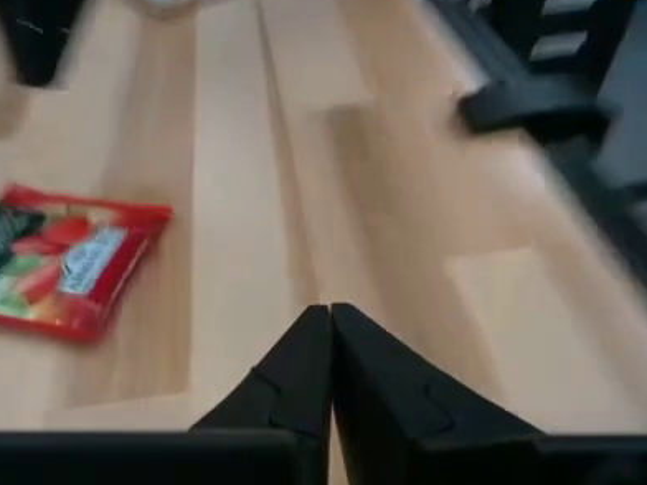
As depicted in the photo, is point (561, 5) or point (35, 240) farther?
point (561, 5)

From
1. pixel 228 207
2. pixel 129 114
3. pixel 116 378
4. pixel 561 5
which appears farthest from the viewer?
pixel 561 5

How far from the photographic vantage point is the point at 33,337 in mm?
176

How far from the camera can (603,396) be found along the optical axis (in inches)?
6.32

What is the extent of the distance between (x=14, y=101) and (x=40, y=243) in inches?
4.92

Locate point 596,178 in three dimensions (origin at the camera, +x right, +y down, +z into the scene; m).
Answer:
(0.107, -0.025, 0.218)

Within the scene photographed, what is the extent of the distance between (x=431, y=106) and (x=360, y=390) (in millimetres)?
210

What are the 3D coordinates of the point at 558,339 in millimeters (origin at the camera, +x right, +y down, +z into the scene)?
(73, 30, 173)

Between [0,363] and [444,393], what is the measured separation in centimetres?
16.0

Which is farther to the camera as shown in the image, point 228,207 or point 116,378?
point 228,207

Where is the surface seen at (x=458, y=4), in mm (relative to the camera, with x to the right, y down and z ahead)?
(84, -150, 341)

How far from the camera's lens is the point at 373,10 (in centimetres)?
34.1

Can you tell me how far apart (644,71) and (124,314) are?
2.089 metres

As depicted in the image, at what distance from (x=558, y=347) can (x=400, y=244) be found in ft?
0.206

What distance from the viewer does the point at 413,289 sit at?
188 millimetres

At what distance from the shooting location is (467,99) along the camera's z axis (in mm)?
254

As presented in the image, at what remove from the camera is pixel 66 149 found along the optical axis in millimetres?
249

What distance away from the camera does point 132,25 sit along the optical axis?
0.335 metres

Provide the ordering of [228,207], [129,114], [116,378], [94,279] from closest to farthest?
[116,378]
[94,279]
[228,207]
[129,114]

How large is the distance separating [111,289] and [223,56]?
17.2 centimetres

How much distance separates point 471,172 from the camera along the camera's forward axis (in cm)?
22.9

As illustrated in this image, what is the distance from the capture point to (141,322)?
180 millimetres

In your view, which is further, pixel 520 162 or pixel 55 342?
pixel 520 162
